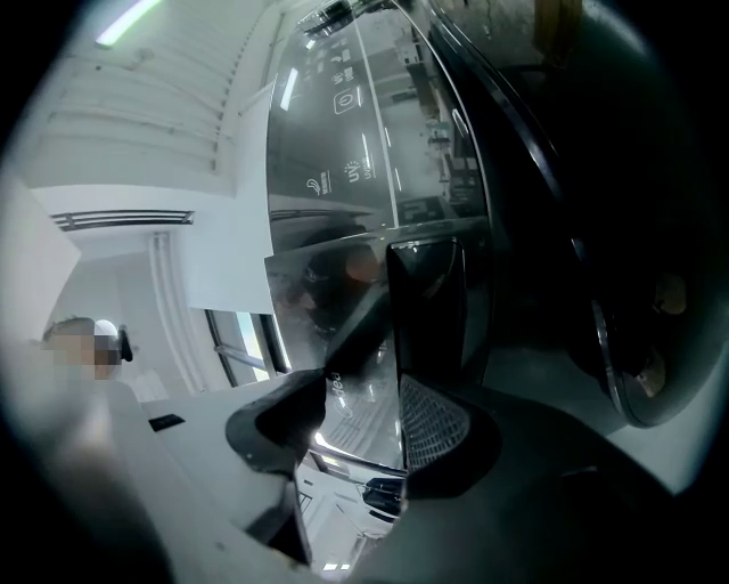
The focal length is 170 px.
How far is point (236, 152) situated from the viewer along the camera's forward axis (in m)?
1.273

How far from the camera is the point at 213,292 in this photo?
179.8 cm

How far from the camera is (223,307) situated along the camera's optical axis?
175.6cm

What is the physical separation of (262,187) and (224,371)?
3.662 m

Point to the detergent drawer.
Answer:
[427,302]

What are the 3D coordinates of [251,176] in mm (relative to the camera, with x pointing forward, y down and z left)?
(1243, -1028, 1029)

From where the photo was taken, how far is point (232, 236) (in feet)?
4.763

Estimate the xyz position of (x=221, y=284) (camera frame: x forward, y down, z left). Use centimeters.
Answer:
(168.0, -5.2, 166.2)

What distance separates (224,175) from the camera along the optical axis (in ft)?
4.273

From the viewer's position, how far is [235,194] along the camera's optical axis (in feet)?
4.436

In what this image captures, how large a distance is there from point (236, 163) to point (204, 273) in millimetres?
1456

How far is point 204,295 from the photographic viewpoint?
1.945 meters

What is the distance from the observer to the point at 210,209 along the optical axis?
141.8 centimetres
